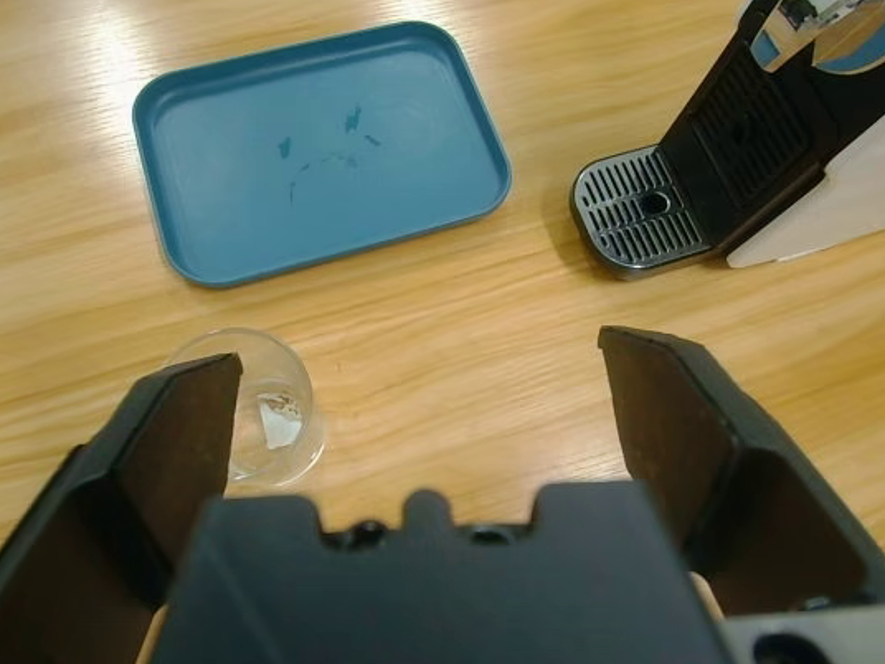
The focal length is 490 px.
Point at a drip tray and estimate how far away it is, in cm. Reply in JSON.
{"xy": [634, 215], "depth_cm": 32.2}
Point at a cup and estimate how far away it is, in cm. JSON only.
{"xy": [278, 430], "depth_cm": 29.6}
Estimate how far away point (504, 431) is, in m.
0.306
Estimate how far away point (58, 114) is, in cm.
34.4
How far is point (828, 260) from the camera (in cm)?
35.0
